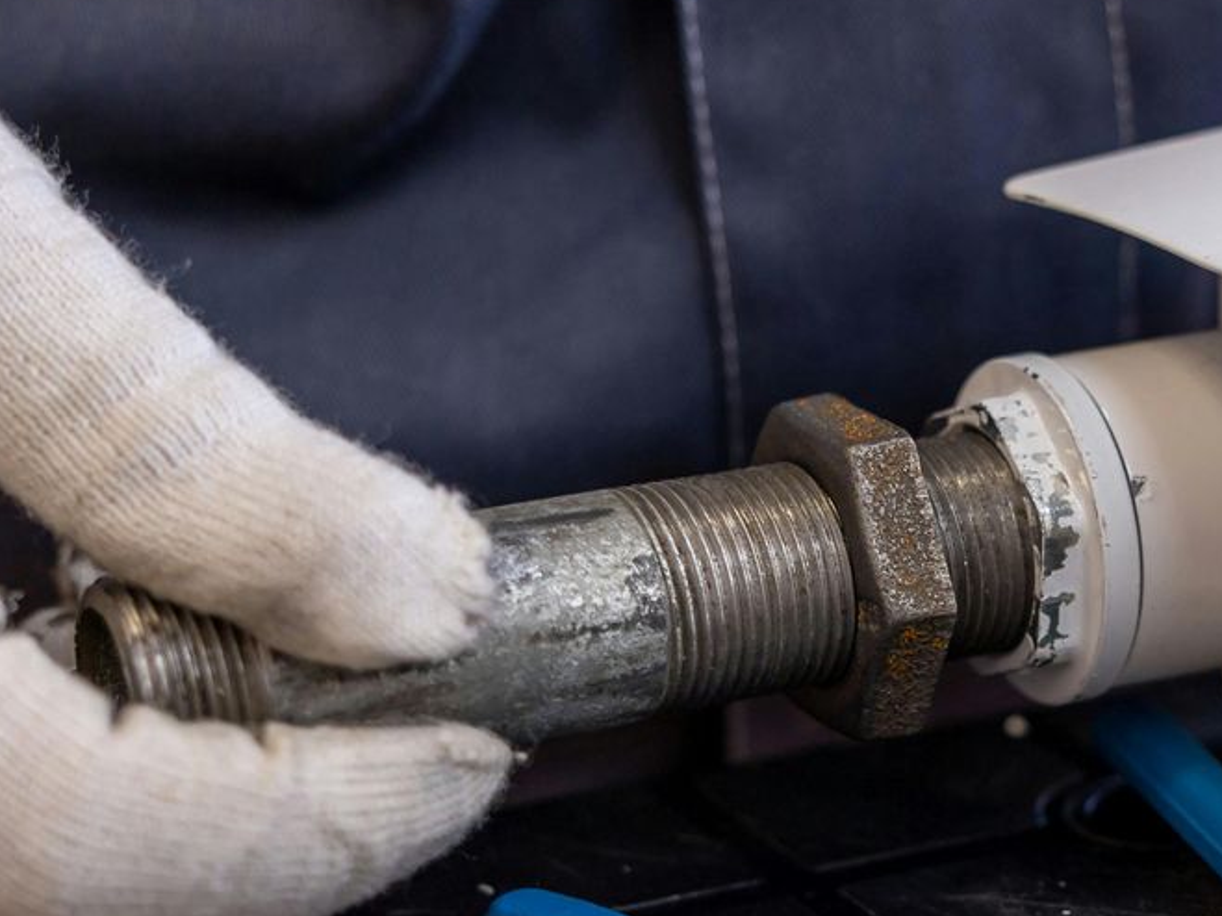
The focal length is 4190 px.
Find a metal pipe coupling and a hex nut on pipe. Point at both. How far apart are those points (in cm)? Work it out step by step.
Metal pipe coupling: at (666, 601), depth ≈ 43.1 cm
Hex nut on pipe: at (876, 562), depth ≈ 43.8 cm
Gap across the image ≈ 2.2 cm
Depth gap = 43.8 - 43.1 = 0.7 cm
Distance = sqrt(gap across the image^2 + depth gap^2) = sqrt(2.2^2 + 0.7^2) = 2.3 cm
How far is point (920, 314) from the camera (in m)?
0.532
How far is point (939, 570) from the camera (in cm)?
44.2
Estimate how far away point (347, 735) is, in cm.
40.9
